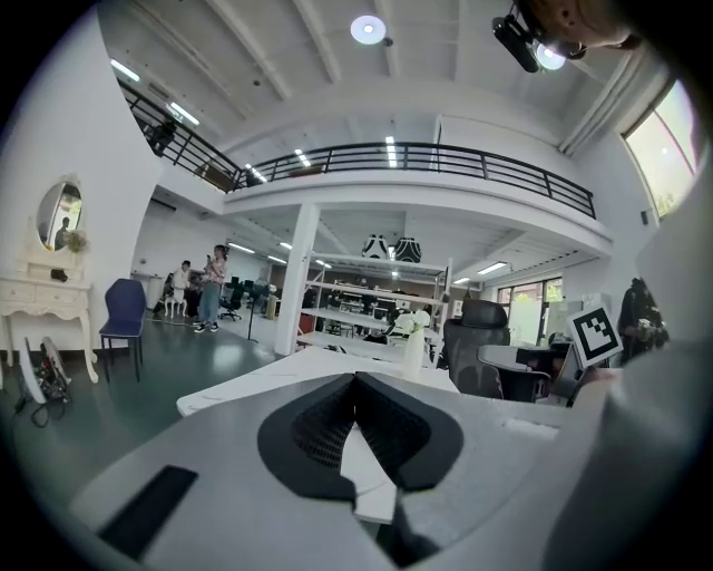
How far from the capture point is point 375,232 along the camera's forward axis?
149.58 inches

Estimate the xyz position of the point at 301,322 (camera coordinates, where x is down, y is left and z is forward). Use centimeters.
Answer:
(62.5, 92.8, 282.3)

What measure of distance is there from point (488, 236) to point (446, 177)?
171.0 centimetres

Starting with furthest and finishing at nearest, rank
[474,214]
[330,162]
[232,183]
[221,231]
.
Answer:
1. [221,231]
2. [232,183]
3. [330,162]
4. [474,214]

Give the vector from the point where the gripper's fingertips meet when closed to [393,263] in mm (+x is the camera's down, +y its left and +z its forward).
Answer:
(-351, -492, 1989)

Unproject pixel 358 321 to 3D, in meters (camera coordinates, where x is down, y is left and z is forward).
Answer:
(0.453, -0.046, 2.163)

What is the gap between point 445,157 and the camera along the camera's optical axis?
214.6 cm

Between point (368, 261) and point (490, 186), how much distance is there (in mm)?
1936

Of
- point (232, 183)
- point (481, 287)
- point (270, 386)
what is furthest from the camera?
point (481, 287)

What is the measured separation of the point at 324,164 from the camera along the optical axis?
267.9 cm

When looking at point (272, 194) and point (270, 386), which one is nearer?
point (270, 386)

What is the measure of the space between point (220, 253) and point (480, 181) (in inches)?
161.82

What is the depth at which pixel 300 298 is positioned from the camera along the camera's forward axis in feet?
7.890

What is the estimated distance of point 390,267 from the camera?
7.758 feet

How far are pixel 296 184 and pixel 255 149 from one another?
18.857 ft

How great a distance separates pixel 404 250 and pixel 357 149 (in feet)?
7.572

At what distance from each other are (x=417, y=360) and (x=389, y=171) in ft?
7.751

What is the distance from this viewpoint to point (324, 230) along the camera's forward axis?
12.746 feet

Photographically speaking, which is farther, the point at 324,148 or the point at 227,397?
the point at 324,148

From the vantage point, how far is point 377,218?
10.142 ft

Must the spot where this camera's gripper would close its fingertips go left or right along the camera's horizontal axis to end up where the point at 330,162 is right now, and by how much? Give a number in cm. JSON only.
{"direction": "left", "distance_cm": 44.5}

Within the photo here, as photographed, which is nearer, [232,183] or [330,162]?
[330,162]

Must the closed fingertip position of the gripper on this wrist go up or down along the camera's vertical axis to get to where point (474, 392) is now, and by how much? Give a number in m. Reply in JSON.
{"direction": "down", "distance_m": 0.543}

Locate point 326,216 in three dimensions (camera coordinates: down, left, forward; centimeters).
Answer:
(-150.9, 59.3, 342.9)

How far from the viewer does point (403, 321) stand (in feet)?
2.053

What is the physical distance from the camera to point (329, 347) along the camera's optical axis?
1.842 meters

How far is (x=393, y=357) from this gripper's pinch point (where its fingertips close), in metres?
2.187
